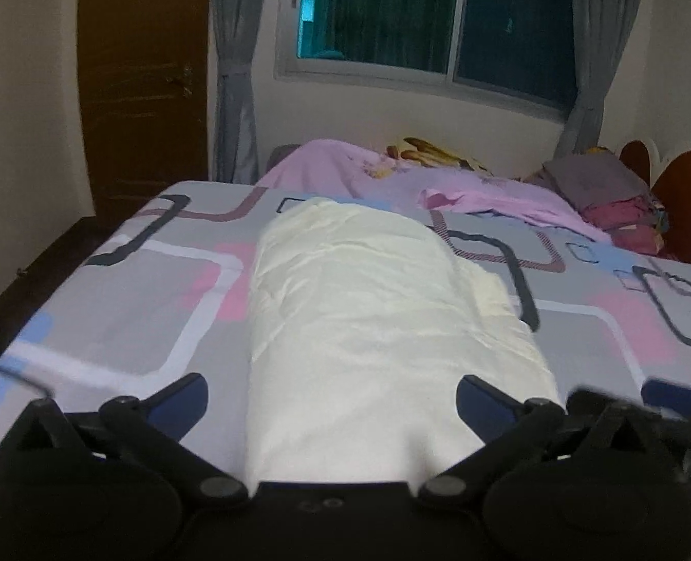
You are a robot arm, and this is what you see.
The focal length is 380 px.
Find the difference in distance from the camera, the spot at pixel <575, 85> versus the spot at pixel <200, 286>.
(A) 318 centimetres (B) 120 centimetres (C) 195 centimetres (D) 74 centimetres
B
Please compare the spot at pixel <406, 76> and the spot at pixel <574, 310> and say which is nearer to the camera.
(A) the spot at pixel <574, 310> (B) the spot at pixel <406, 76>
A
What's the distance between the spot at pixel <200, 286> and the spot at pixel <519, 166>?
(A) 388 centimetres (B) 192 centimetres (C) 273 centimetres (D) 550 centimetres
B
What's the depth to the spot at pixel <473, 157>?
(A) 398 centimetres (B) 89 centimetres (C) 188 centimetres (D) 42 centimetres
C
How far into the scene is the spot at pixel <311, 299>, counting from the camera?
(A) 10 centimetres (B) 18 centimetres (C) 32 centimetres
C
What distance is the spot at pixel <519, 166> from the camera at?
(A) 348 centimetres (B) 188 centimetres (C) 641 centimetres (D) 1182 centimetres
B
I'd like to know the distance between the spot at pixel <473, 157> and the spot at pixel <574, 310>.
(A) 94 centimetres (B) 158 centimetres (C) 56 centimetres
B
